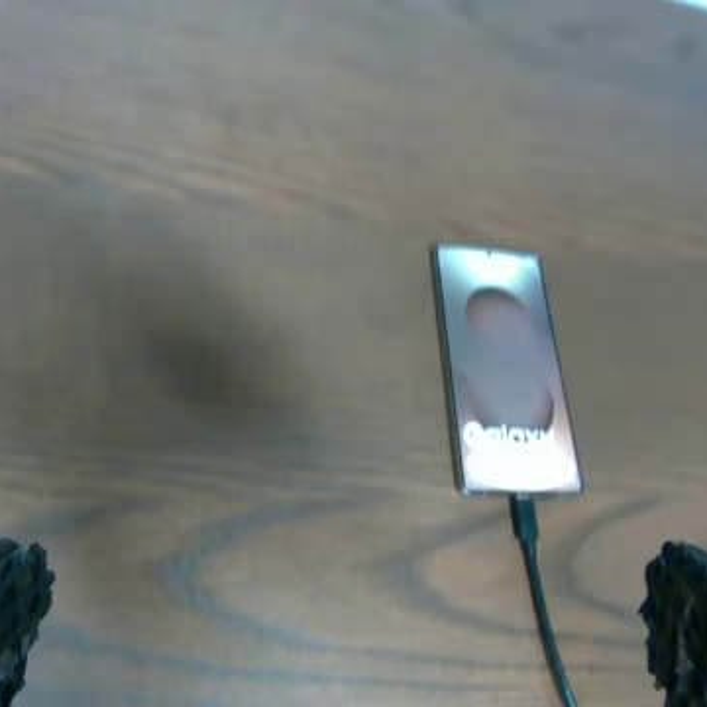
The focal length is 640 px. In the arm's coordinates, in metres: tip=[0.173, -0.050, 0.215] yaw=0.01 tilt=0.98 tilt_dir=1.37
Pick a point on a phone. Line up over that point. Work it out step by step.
Phone: pixel (513, 450)
Spot straight below the gripper: (194, 657)
Offset right in the picture ≈ 0.166 m
Offset up in the picture ≈ 0.111 m
Picture right, in the arm's axes = (cos(yaw), sin(yaw)) = (cos(0.01), sin(0.01)) = (1.000, 0.010)
Picture up, in the arm's axes = (-sin(yaw), cos(yaw)) = (-0.010, 1.000)
Move = offset right * picture right + offset up * picture up = 0.166 * (1.000, 0.010) + 0.111 * (-0.010, 1.000) = (0.165, 0.113) m
Target = tip + move = (0.173, -0.050) + (0.165, 0.113) = (0.338, 0.063) m
Length of the move = sqrt(0.165^2 + 0.113^2) = 0.200 m
Lined up to begin with (within 0.02 m)? 0.200 >= 0.02, so no
